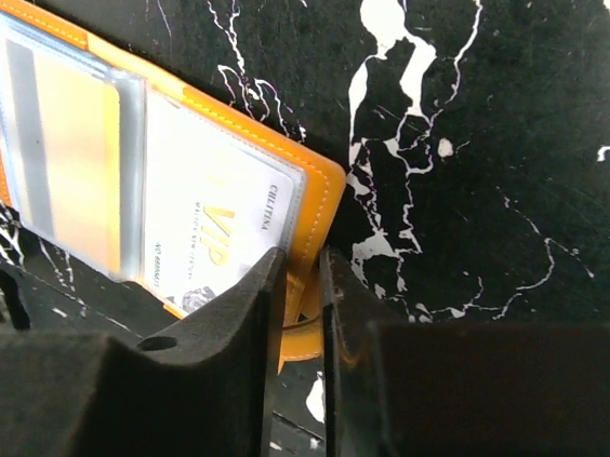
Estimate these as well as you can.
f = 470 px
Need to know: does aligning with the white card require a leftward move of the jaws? Yes.
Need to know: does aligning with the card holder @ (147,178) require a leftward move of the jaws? Yes.
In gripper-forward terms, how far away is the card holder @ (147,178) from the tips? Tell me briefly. The card holder @ (147,178): 0.032 m.
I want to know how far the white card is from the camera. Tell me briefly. That's 0.151 m.
